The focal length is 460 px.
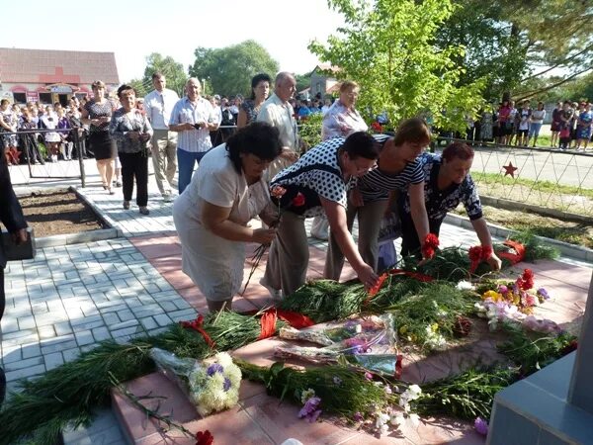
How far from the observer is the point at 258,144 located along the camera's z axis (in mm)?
2363

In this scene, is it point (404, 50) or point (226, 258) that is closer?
point (226, 258)

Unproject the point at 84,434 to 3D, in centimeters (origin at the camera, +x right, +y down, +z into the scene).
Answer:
(-95, 95, 208)

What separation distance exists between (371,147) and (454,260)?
55.0 inches

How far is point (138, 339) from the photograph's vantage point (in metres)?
2.52

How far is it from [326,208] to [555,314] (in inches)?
66.1

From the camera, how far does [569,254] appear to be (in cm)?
527

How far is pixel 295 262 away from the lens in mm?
3355

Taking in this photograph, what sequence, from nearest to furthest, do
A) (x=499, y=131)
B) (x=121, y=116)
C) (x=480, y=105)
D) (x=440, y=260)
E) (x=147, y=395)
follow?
(x=147, y=395) < (x=440, y=260) < (x=121, y=116) < (x=480, y=105) < (x=499, y=131)

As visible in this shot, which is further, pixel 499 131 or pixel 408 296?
pixel 499 131

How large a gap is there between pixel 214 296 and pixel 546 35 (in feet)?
43.1

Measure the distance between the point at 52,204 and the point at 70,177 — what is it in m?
2.79

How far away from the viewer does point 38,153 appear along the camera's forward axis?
42.2 feet

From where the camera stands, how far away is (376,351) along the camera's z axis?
7.85 feet

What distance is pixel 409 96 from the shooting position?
7172 mm

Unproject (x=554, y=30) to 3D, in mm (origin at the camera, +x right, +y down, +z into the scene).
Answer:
(6546, -4869, 11742)

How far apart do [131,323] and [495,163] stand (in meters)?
12.1

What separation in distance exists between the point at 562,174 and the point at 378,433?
418 inches

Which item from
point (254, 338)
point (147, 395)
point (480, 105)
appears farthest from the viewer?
point (480, 105)

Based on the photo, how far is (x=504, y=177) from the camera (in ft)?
31.7

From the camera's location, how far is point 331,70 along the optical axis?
25.8 feet

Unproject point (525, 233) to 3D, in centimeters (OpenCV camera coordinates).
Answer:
(215, 11, 436)
